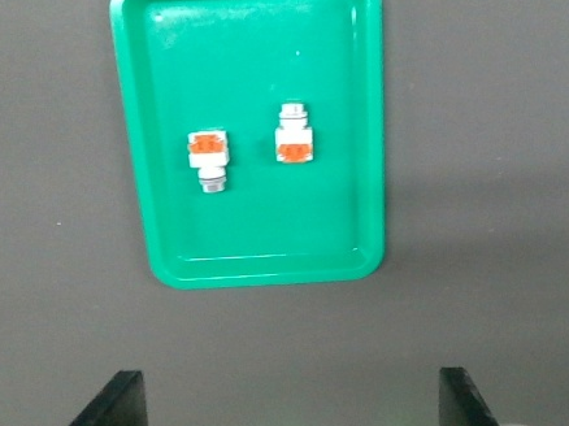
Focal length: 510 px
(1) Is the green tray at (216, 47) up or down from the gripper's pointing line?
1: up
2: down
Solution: 1: up
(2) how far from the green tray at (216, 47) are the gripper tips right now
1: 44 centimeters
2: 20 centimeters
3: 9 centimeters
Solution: 1: 44 centimeters
